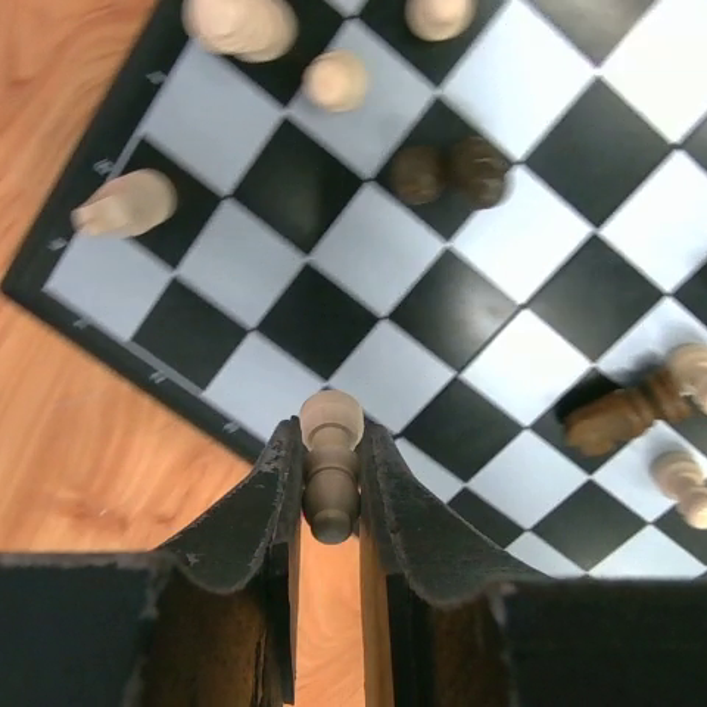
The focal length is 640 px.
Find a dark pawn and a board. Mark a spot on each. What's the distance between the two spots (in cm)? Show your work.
Dark pawn: pixel (419, 180), depth: about 16.9 cm
Board: pixel (704, 124), depth: about 18.0 cm
Difference in the image plane: about 8.6 cm
Depth difference = 18.0 - 16.9 = 1.1 cm
Straight-line distance = sqrt(difference in the image plane^2 + depth difference^2) = sqrt(8.6^2 + 1.1^2) = 8.7 cm
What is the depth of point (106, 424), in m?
0.26
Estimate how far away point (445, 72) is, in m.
0.18
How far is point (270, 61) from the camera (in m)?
0.18
